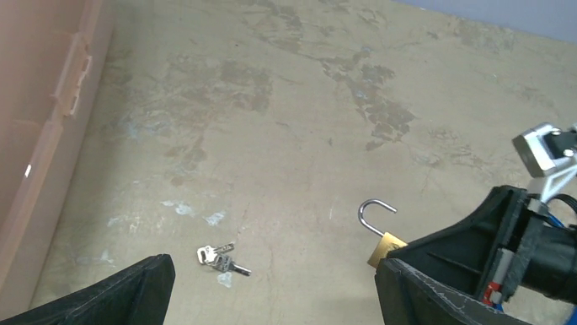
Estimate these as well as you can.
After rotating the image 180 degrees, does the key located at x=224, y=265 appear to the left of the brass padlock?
no
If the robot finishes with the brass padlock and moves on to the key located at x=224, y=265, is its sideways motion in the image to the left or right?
left
